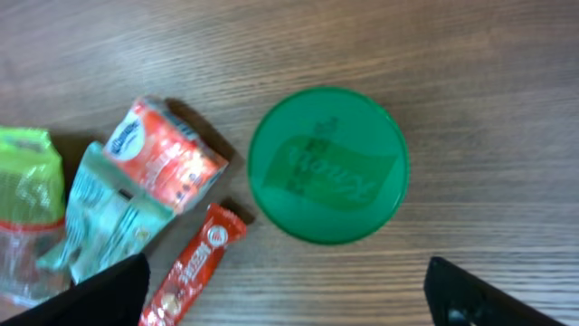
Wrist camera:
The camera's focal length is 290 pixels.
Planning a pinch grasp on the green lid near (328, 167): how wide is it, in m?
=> 0.063 metres.
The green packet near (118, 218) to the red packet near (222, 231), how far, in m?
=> 0.074 metres.
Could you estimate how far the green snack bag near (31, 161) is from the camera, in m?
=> 0.224 metres.
